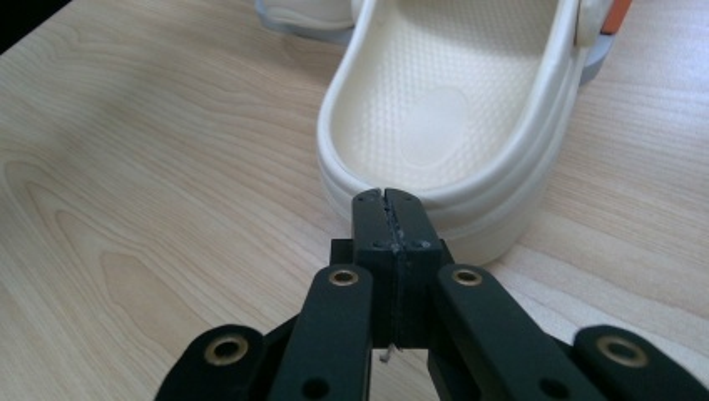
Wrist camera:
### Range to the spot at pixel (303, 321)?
60 millimetres

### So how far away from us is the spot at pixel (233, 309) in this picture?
167 millimetres

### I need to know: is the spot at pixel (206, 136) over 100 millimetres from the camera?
yes

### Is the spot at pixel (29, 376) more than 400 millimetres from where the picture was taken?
no

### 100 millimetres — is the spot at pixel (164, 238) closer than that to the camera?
no

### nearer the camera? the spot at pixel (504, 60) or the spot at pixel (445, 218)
the spot at pixel (445, 218)

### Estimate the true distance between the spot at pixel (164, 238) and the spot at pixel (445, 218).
159 millimetres

